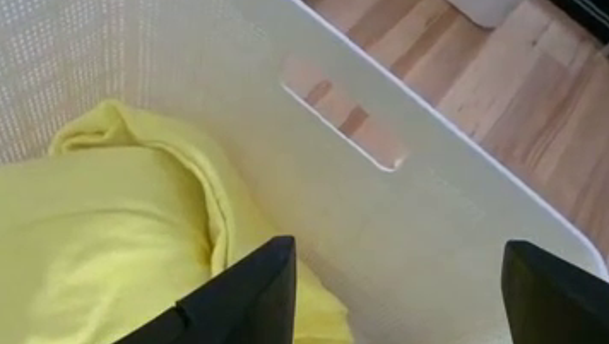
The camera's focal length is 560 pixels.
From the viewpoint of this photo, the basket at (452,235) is 0.29 m away.
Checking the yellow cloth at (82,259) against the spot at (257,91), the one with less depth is the yellow cloth at (82,259).
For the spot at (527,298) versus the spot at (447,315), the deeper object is the spot at (447,315).
